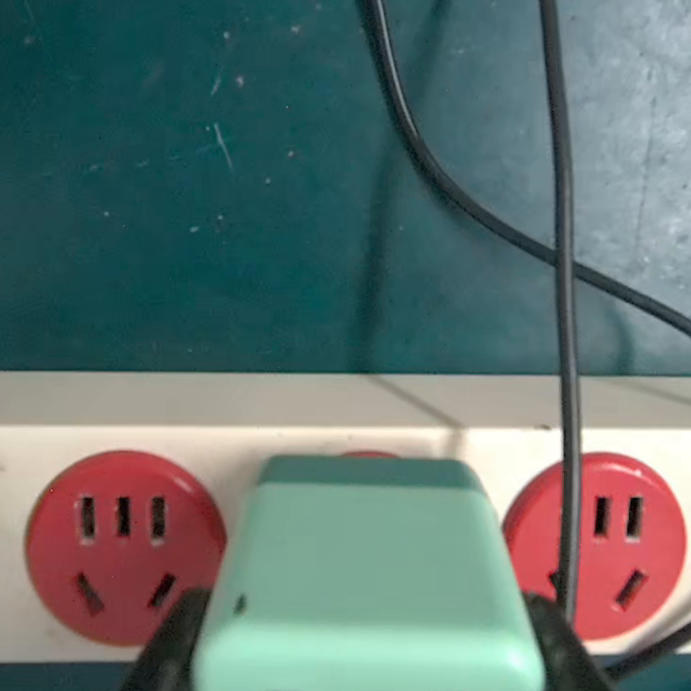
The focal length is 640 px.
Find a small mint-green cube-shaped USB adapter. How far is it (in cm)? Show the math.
Position in the image: (368, 624)
Opposite edges: (196, 647), (540, 655)
Apparent size = √((540 - 196)² + (655 - 647)²) = 344 px
Actual size ≈ 3.9 cm
Distance from the camera = focal length · actual size / apparent size = 640 · 3.9 / 344 = 7.3 cm
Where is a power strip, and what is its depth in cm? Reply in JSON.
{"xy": [20, 425], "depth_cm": 11.2}
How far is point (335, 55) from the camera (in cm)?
13.2
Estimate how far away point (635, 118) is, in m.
0.138
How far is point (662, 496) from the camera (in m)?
0.118
